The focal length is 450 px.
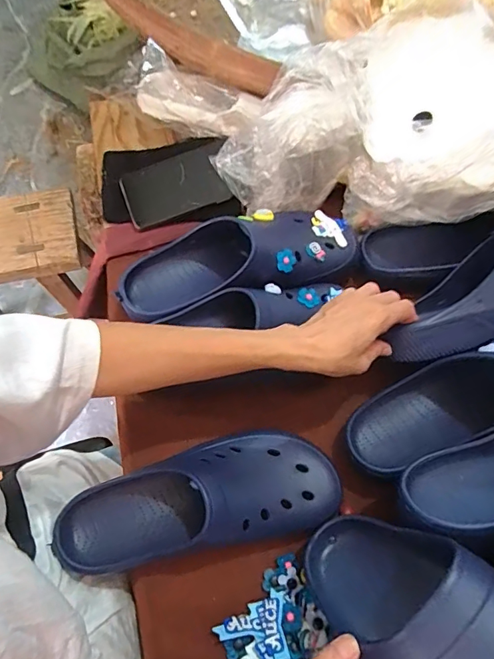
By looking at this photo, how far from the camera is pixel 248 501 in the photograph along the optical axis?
41.0cm

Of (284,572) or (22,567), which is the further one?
(284,572)

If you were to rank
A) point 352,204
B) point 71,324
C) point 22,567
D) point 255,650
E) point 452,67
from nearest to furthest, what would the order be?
1. point 22,567
2. point 71,324
3. point 255,650
4. point 452,67
5. point 352,204

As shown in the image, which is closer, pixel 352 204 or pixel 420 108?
pixel 420 108

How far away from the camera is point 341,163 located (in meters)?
0.588

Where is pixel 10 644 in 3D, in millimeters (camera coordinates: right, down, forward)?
(-139, 185, 242)

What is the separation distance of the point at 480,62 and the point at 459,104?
0.122ft

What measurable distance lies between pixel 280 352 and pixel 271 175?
0.261m

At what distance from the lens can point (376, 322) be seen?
0.420 metres

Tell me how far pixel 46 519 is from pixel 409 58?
2.026 feet

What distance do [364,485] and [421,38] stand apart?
47.0 cm

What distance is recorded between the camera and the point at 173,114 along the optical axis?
620mm

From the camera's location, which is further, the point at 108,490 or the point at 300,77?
the point at 300,77

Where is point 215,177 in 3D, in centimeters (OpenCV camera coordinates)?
(-4.2, -19.1, 59.6)

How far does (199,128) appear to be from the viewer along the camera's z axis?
0.660 metres

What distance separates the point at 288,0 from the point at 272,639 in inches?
36.29

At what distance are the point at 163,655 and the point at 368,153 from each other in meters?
0.598

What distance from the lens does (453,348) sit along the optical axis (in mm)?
467

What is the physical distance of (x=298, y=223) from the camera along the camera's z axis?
1.872ft

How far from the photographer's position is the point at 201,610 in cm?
42.2

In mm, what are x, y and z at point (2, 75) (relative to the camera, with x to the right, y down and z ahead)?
(-971, -998, 1846)

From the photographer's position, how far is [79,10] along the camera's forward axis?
5.135 ft

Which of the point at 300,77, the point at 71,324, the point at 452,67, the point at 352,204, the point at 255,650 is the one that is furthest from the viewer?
the point at 352,204
